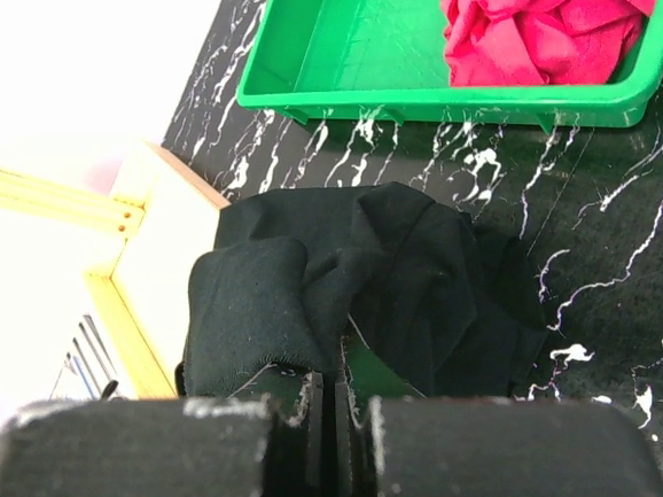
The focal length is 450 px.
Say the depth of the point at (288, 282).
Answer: Approx. 14.5cm
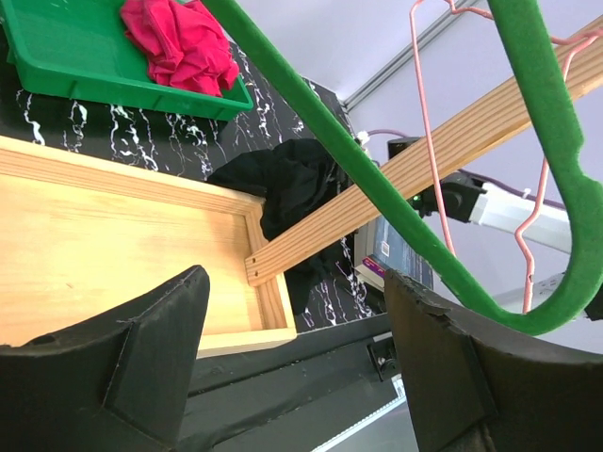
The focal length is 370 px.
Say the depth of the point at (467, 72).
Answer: Approx. 98.8cm
